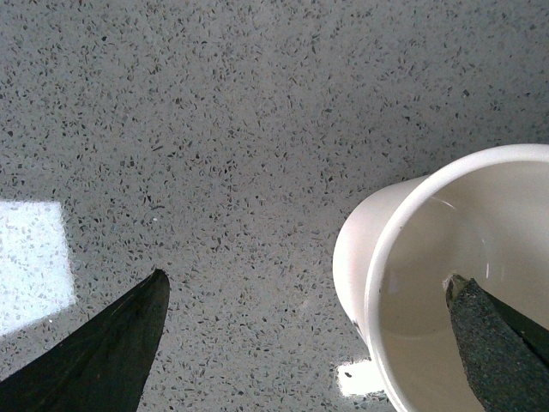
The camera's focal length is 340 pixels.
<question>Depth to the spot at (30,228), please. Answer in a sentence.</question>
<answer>Looking through the camera, the spot at (30,228) is about 18.0 centimetres away.</answer>
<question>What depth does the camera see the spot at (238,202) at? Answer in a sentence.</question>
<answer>The camera sees the spot at (238,202) at a depth of 18.0 centimetres.</answer>
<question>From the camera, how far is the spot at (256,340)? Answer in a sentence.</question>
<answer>The spot at (256,340) has a depth from the camera of 17.9 centimetres.</answer>
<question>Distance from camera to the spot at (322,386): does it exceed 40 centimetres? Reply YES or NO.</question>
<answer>NO</answer>
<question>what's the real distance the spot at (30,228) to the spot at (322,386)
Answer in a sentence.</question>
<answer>The estimated distance from the spot at (322,386) to the spot at (30,228) is 17.6 centimetres.</answer>
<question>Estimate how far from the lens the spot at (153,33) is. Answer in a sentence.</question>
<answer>The camera sees the spot at (153,33) at a depth of 18.2 centimetres.</answer>
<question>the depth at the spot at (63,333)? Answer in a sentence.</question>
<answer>From the viewpoint of this photo, the spot at (63,333) is 18.0 centimetres away.</answer>
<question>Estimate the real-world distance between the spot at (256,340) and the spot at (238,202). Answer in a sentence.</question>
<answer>The estimated distance from the spot at (238,202) to the spot at (256,340) is 7.3 centimetres.</answer>
